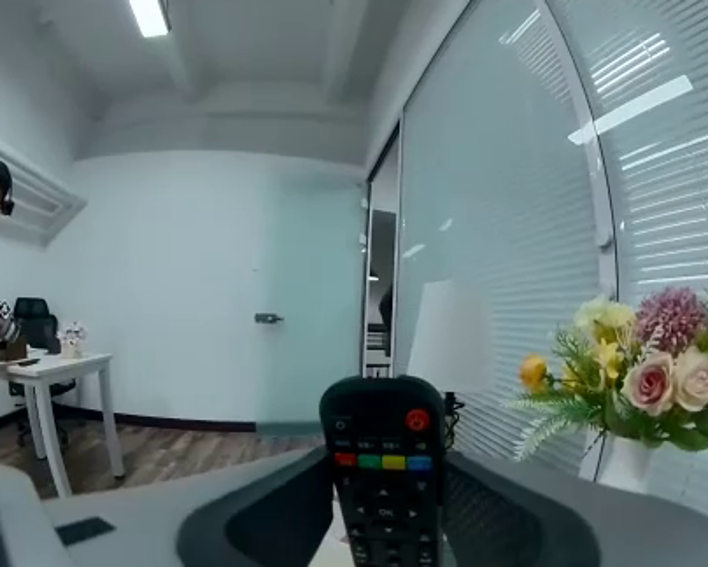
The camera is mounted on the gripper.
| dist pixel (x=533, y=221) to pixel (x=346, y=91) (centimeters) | 293 |
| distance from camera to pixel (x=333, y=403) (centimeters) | 9 |
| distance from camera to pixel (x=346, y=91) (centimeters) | 266 |
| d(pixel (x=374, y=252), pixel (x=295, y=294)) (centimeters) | 80 |
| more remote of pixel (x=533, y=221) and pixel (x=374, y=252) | pixel (x=374, y=252) |
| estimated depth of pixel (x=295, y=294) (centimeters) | 226 |
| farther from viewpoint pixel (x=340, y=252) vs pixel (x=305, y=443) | pixel (x=340, y=252) |
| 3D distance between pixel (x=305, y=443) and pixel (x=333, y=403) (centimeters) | 230 |
